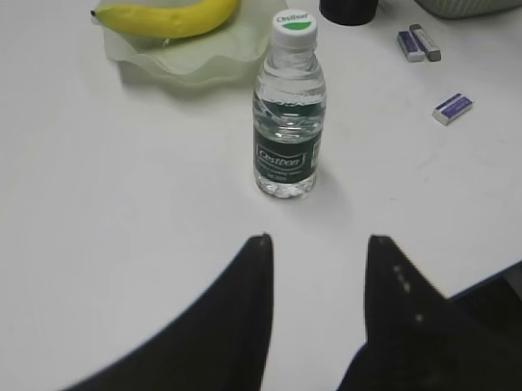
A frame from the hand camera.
the bottle span across: 0.056m.
